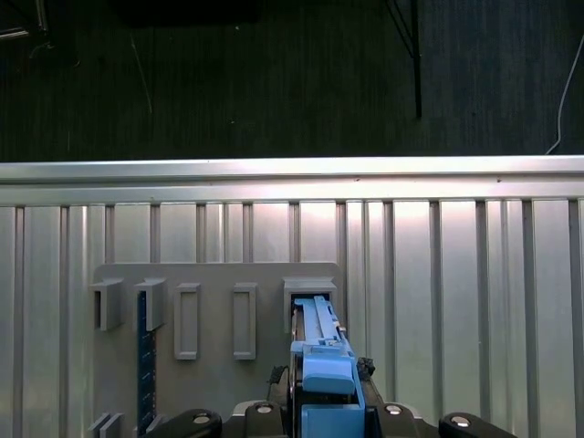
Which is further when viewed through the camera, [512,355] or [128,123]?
[128,123]

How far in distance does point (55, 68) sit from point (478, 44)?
1.260 metres

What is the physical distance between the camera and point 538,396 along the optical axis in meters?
0.299

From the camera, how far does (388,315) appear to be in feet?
0.989

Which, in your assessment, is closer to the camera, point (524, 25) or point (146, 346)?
point (146, 346)

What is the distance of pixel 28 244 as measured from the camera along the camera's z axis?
30.1cm

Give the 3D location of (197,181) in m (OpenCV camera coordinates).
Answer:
(-0.080, -0.035, 0.304)

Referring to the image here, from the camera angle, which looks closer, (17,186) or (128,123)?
(17,186)

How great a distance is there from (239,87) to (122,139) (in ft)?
1.229

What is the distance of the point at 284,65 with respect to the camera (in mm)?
1057

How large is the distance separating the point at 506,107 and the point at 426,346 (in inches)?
39.46

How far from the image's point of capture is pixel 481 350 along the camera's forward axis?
11.80 inches

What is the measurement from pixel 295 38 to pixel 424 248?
3.122ft

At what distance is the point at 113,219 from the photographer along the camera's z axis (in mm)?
304

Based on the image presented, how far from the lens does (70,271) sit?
0.300 meters

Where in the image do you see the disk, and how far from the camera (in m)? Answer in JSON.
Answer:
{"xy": [324, 365], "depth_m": 0.123}

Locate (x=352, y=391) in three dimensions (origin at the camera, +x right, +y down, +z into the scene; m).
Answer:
(0.020, 0.055, 0.118)

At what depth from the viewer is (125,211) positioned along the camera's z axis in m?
0.303
